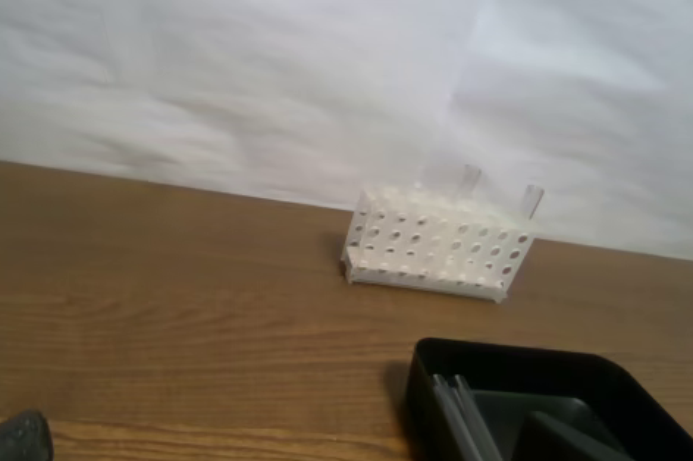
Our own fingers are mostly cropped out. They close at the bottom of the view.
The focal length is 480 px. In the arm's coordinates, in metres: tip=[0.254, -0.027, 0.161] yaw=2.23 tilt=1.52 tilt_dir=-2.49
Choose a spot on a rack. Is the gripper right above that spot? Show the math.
Rack: pixel (439, 244)
Spot straight below the gripper: below the image
Offset right in the image: about 0.174 m
Offset up in the image: about 0.371 m
Image right, in the arm's axes = (cos(yaw), sin(yaw)) = (cos(2.23), sin(2.23)) = (-0.612, 0.790)
Image up, in the arm's axes = (-sin(yaw), cos(yaw)) = (-0.790, -0.612)
Move = offset right * image right + offset up * image up = 0.174 * (-0.612, 0.790) + 0.371 * (-0.790, -0.612) = (-0.400, -0.090) m
New position = tip + move = (0.254, -0.027) + (-0.400, -0.090) = (-0.146, -0.117) m
Distance to move = sqrt((-0.400)^2 + (-0.090)^2) = 0.410 m
Lined up (within 0.02 m)? 0.410 >= 0.02, so no
